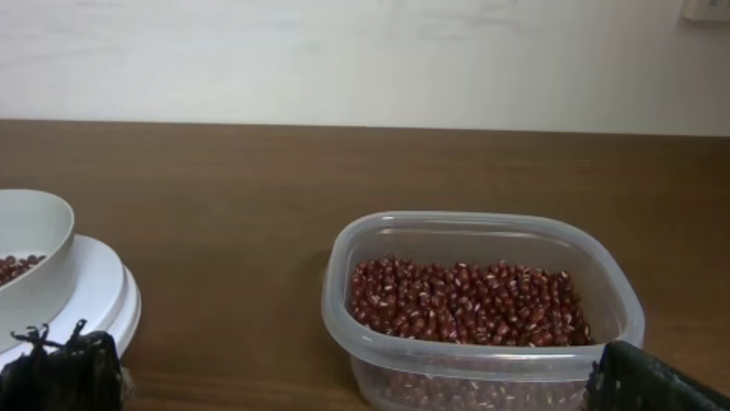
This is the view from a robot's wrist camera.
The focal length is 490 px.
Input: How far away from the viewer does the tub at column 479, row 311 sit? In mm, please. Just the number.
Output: 291
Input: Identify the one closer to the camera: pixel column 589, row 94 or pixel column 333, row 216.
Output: pixel column 333, row 216
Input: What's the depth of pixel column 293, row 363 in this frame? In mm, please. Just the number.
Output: 309
